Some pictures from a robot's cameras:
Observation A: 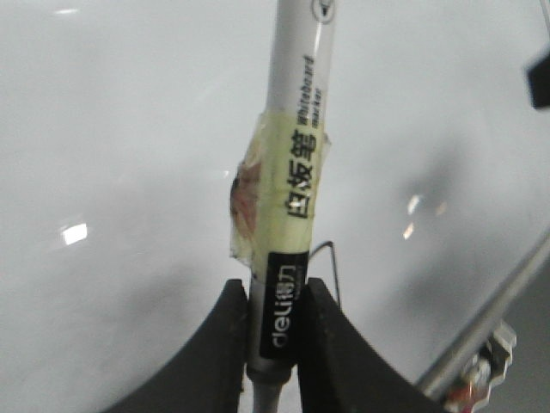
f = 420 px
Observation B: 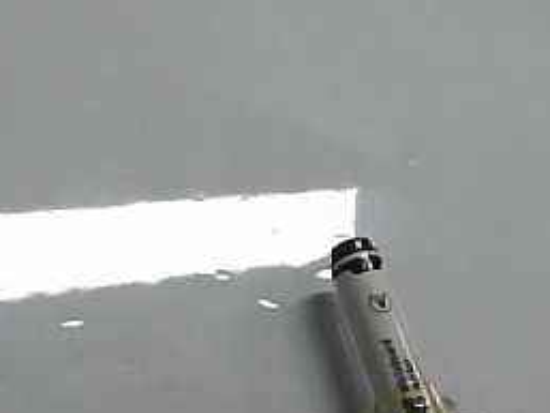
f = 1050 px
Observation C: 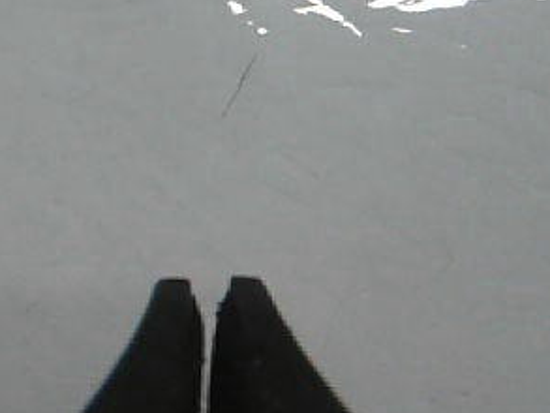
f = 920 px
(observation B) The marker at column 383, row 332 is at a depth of 12.8 inches.
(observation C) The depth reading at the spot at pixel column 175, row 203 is 8.2 inches.
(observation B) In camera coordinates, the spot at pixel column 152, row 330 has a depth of 11.8 inches.
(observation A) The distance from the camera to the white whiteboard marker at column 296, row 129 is 3.8 inches.
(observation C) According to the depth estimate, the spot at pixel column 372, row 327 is 7.9 inches from the camera.
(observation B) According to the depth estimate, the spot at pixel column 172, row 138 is 13.1 inches from the camera.
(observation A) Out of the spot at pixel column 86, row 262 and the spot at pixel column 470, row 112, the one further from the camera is the spot at pixel column 470, row 112.
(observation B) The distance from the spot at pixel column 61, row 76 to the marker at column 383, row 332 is 4.9 inches.
